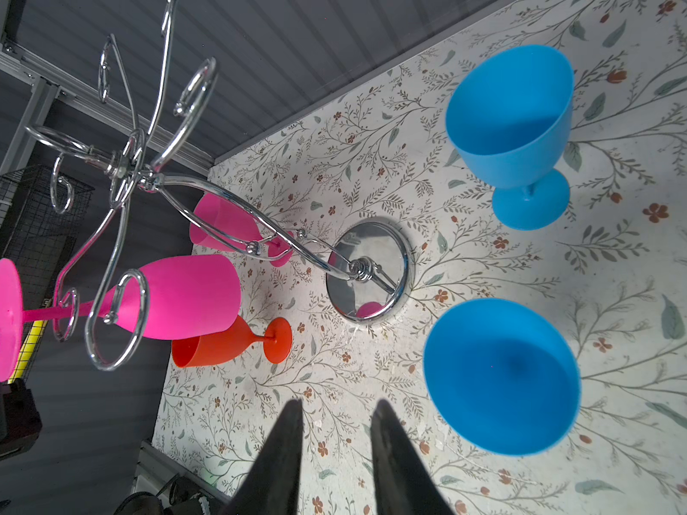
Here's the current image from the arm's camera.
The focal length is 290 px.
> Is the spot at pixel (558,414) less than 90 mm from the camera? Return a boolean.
False
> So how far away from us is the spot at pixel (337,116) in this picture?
Roughly 575 mm.
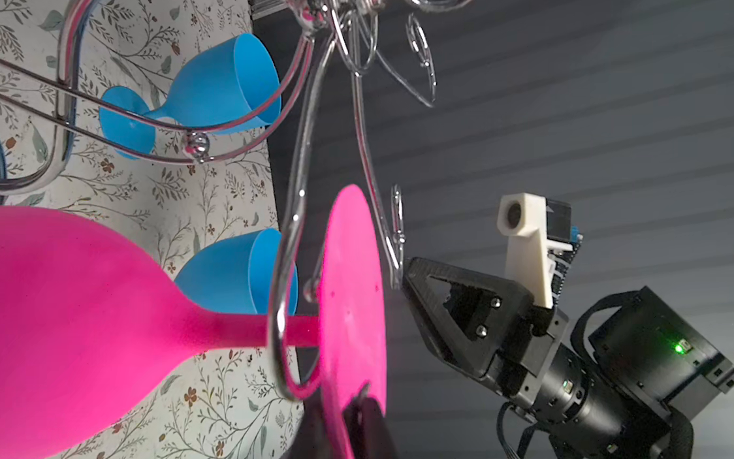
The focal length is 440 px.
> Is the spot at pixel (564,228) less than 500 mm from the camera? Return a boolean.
True
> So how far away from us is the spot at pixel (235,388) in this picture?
Roughly 577 mm.
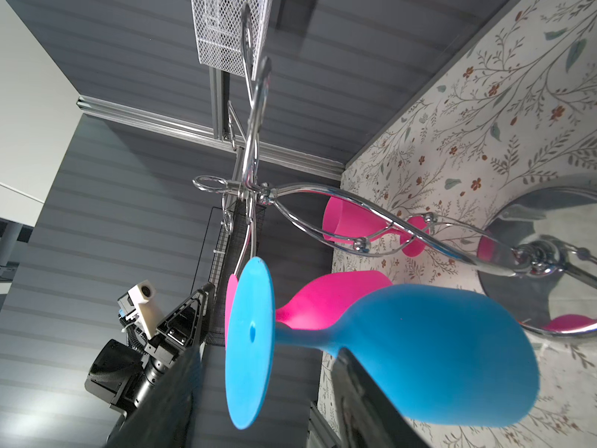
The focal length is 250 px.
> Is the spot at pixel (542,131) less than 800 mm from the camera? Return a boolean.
True
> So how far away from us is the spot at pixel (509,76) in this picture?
Roughly 386 mm.
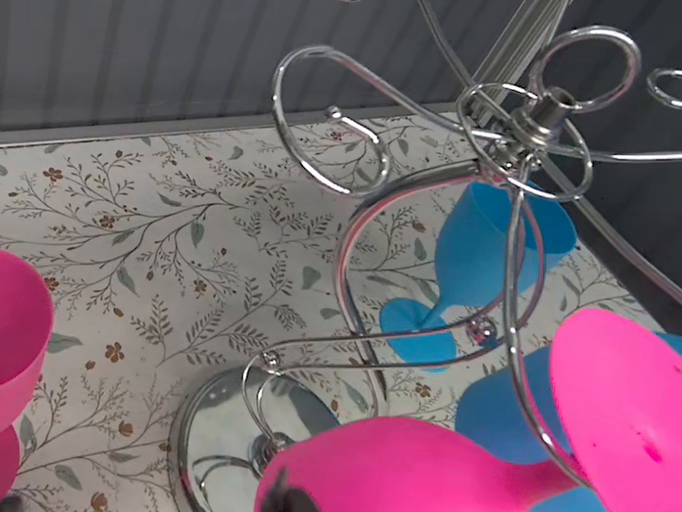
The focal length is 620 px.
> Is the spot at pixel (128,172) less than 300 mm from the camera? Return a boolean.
False
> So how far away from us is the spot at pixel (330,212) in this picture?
Roughly 715 mm.
